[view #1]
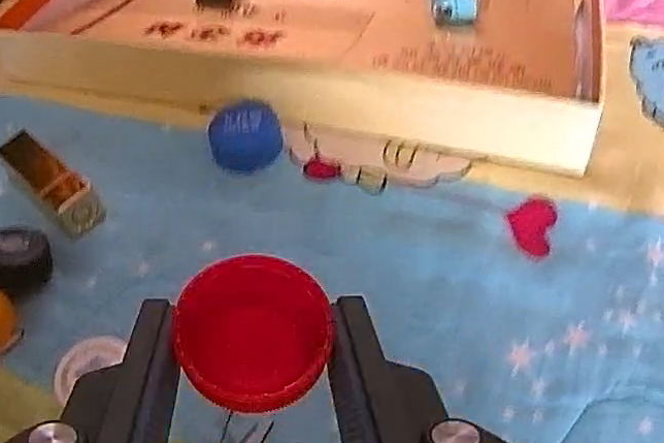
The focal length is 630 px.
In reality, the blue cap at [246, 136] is 3.0 centimetres wide.
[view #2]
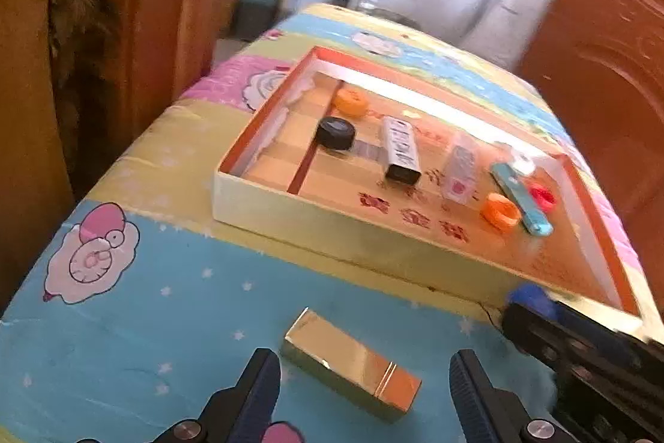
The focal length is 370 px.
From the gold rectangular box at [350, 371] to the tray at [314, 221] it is 7.6 centimetres.
